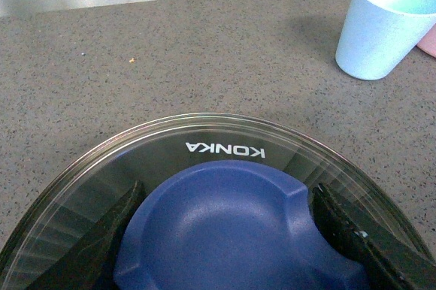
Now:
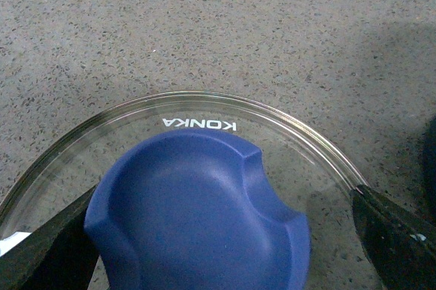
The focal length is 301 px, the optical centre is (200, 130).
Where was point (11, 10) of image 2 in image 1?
out of view
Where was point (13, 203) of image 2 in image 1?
moved
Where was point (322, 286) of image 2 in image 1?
out of view
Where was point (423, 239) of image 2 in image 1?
on the gripper
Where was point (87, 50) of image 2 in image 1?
out of view
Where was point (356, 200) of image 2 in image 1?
on the gripper
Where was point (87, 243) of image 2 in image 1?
on the gripper
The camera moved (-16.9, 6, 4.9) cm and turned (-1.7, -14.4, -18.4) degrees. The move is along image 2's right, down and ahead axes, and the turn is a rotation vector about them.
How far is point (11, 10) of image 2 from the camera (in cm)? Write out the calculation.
Match in image 1: out of view, so can't triangulate
Depth ≈ 22.0 cm
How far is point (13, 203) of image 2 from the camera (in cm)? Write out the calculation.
Match in image 1: it moved, so can't triangulate
Depth ≈ 12.8 cm
